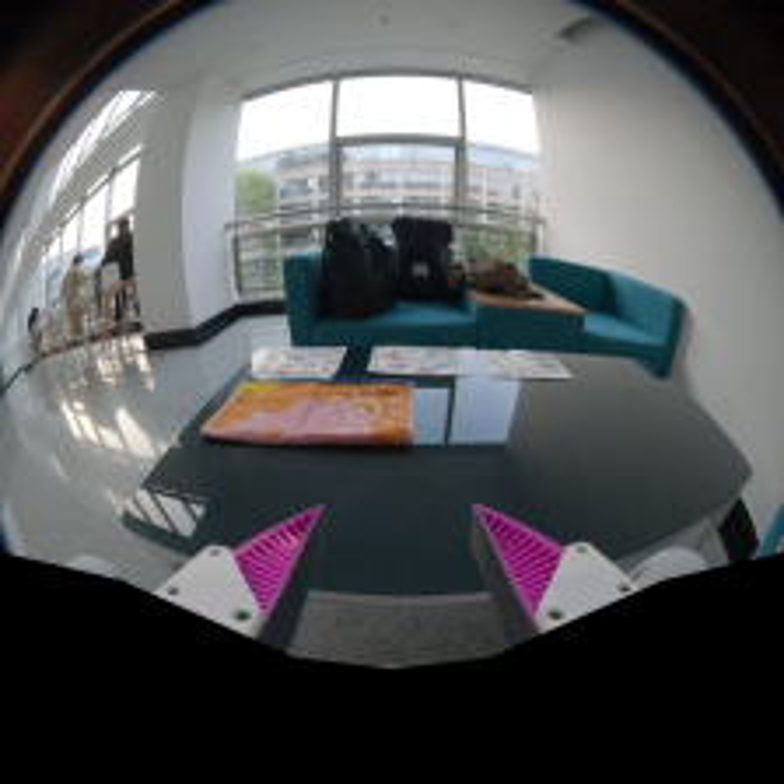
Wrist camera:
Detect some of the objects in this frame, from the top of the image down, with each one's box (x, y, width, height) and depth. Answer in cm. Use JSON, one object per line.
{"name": "black backpack", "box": [318, 217, 78, 101], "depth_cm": 100.7}
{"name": "black backpack", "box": [392, 217, 63, 84], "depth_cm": 135.3}
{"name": "teal sofa", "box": [284, 252, 192, 94], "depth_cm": 107.2}
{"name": "teal sofa", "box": [525, 256, 157, 122], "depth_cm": 132.0}
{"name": "brown bag", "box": [466, 256, 66, 42], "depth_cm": 107.8}
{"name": "printed paper sheet", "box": [368, 346, 98, 28], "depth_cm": 69.9}
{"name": "printed paper sheet", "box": [252, 346, 94, 32], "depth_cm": 69.6}
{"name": "printed paper sheet", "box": [480, 350, 94, 28], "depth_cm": 68.8}
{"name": "orange folded cloth", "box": [200, 382, 213, 62], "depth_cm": 49.0}

